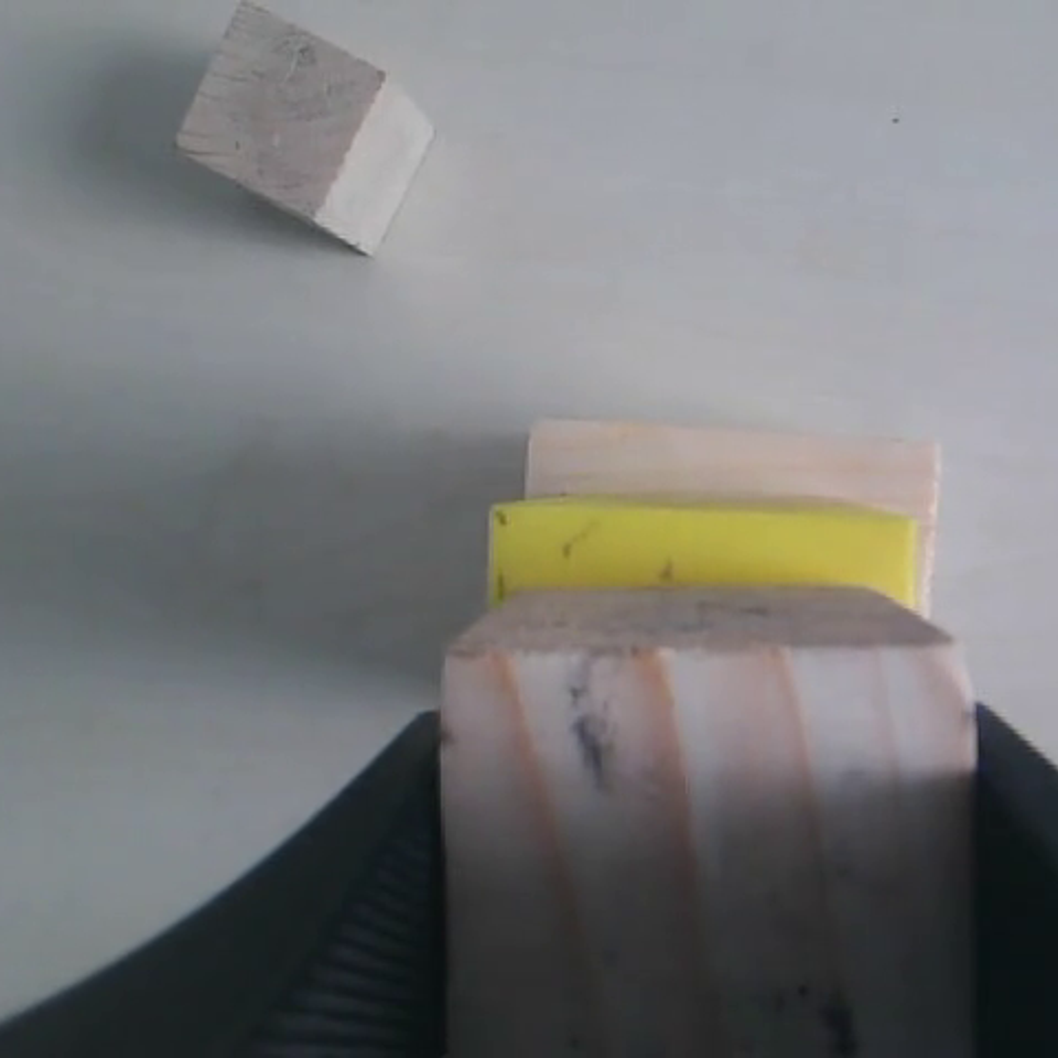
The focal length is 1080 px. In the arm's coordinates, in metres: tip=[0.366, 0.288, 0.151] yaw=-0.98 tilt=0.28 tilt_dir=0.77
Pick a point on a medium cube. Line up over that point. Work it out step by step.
Medium cube: pixel (708, 838)
Spot straight below the gripper: (702, 792)
Gap right in the picture ≈ 0.001 m
Gap up in the picture ≈ 0.004 m
Picture right, in the arm's axes = (cos(yaw), sin(yaw)) = (cos(-0.98), sin(-0.98)) = (0.557, -0.830)
Picture up, in the arm's axes = (-sin(yaw), cos(yaw)) = (0.830, 0.557)
Move = gap right * picture right + gap up * picture up = 0.001 * (0.557, -0.830) + 0.004 * (0.830, 0.557) = (0.004, 0.001) m
Target = tip + move = (0.366, 0.288) + (0.004, 0.001) = (0.370, 0.289) m
Distance to move = sqrt(0.004^2 + 0.001^2) = 0.004 m
Lined up already (within 0.02 m)? 0.004 < 0.02, so yes
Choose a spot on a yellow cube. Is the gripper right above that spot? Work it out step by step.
Yellow cube: pixel (697, 554)
Spot straight below the gripper: (702, 792)
Gap right in the picture ≈ -0.002 m
Gap up in the picture ≈ 0.022 m
Picture right, in the arm's axes = (cos(yaw), sin(yaw)) = (cos(-0.98), sin(-0.98)) = (0.557, -0.830)
Picture up, in the arm's axes = (-sin(yaw), cos(yaw)) = (0.830, 0.557)
Move = gap right * picture right + gap up * picture up = -0.002 * (0.557, -0.830) + 0.022 * (0.830, 0.557) = (0.017, 0.014) m
Target = tip + move = (0.366, 0.288) + (0.017, 0.014) = (0.383, 0.302) m
Distance to move = sqrt(0.017^2 + 0.014^2) = 0.022 m
Lined up (within 0.02 m)? 0.022 >= 0.02, so no
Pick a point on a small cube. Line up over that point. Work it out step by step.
Small cube: pixel (307, 124)
Spot straight below the gripper: (702, 792)
Gap right in the picture ≈ -0.095 m
Gap up in the picture ≈ 0.103 m
Picture right, in the arm's axes = (cos(yaw), sin(yaw)) = (cos(-0.98), sin(-0.98)) = (0.557, -0.830)
Picture up, in the arm's axes = (-sin(yaw), cos(yaw)) = (0.830, 0.557)
Move = gap right * picture right + gap up * picture up = -0.095 * (0.557, -0.830) + 0.103 * (0.830, 0.557) = (0.033, 0.136) m
Target = tip + move = (0.366, 0.288) + (0.033, 0.136) = (0.399, 0.424) m
Distance to move = sqrt(0.033^2 + 0.136^2) = 0.140 m
Lined up already (within 0.02 m)? 0.140 >= 0.02, so no
